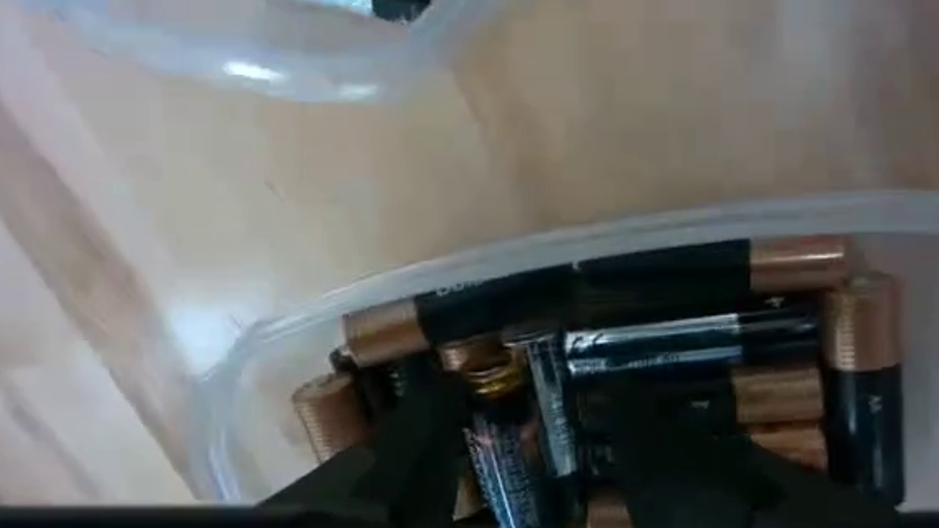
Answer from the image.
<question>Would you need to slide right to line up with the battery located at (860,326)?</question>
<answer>Yes.</answer>
